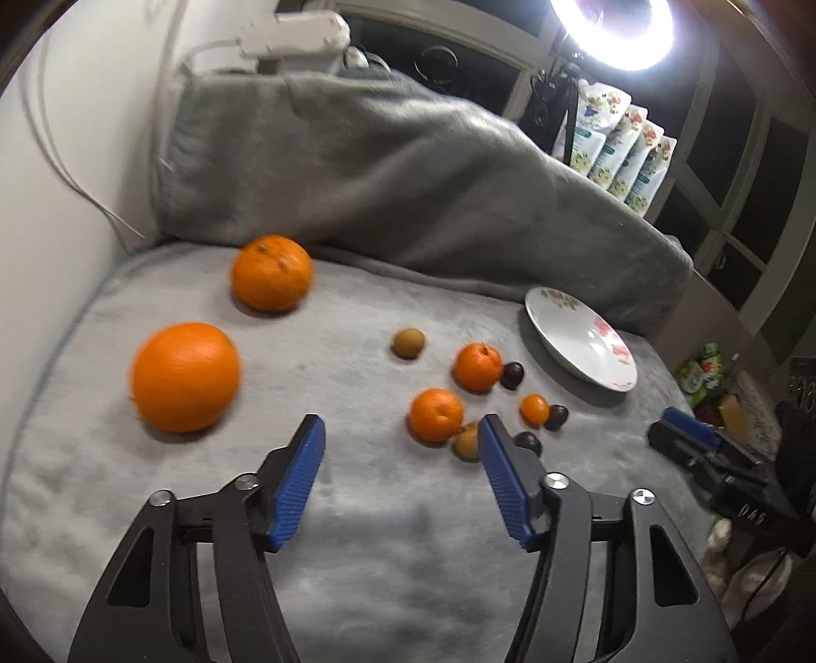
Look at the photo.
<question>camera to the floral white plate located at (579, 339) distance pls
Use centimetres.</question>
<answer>37.5 centimetres</answer>
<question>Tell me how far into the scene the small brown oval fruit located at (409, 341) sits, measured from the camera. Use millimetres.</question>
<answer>256 millimetres</answer>
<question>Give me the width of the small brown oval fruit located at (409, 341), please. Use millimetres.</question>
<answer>26 millimetres</answer>
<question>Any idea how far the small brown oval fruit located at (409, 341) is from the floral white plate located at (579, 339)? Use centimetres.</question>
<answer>26.2 centimetres</answer>
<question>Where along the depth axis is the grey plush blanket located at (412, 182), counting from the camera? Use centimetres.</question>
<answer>28.2 centimetres</answer>
